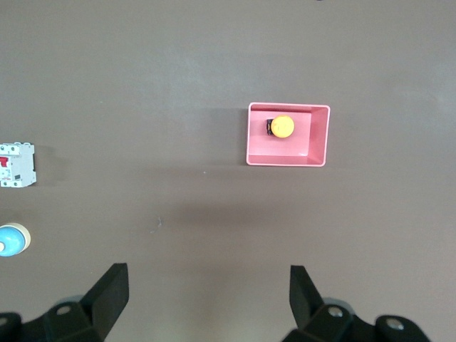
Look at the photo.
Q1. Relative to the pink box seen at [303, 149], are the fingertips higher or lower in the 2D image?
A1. lower

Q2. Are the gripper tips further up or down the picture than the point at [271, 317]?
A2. up

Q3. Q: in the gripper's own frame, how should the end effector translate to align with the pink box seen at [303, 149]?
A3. right by 6.5 inches, then up by 2.3 inches

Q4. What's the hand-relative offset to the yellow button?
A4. right by 4.1 inches, then up by 4.1 inches, then forward by 12.5 inches

